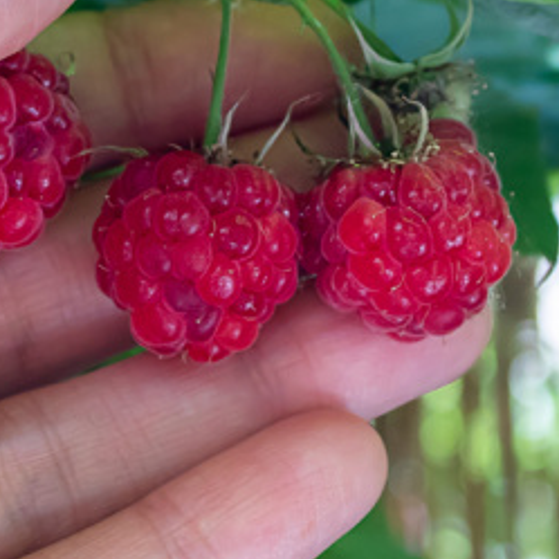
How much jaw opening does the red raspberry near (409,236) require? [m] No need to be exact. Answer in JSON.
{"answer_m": 0.02}
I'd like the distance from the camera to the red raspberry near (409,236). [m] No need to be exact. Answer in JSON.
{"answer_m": 0.18}
